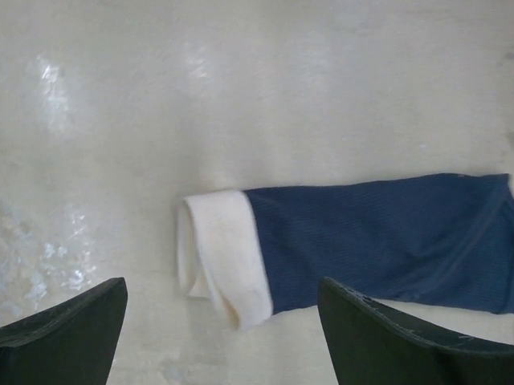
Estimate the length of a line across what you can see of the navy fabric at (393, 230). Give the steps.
Real size ≈ 7.6 cm
Endpoints: (393, 181), (393, 299)
Size in pixels = 299 − 181 = 118 px
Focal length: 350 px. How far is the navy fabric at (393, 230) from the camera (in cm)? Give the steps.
Distance from the camera = focal length × real size / size in pixels = 350 × 7.6 / 118 = 22.5 cm
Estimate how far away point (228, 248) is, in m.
0.209
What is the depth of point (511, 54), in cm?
24.4
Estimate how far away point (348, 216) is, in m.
0.218
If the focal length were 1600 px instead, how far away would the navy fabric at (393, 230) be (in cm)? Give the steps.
Distance from the camera = focal length × real size / size in pixels = 1600 × 7.6 / 118 = 103.1 cm
